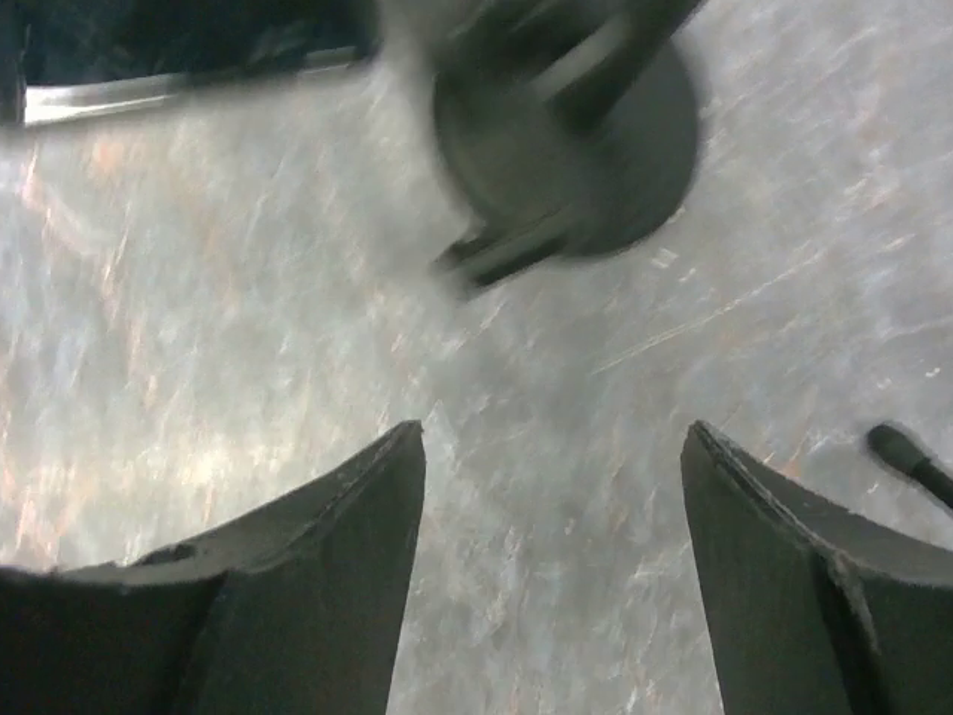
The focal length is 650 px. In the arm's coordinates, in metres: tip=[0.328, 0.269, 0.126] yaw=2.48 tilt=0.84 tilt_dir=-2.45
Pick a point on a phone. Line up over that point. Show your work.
Phone: pixel (39, 60)
Where the gripper would land: (486, 379)
Offset right in the image ≈ -0.155 m
Offset up in the image ≈ 0.115 m
Image right, in the arm's axes = (cos(yaw), sin(yaw)) = (cos(2.48), sin(2.48)) = (-0.789, 0.614)
Image up, in the arm's axes = (-sin(yaw), cos(yaw)) = (-0.614, -0.789)
Move = offset right · image right + offset up · image up = -0.155 · (-0.789, 0.614) + 0.115 · (-0.614, -0.789) = (0.052, -0.186) m
Target = tip + move = (0.328, 0.269) + (0.052, -0.186) = (0.380, 0.083) m
Distance to move = √(0.052² + (-0.186)²) = 0.193 m
Lined up already (within 0.02 m)? 0.193 ≥ 0.02, so no
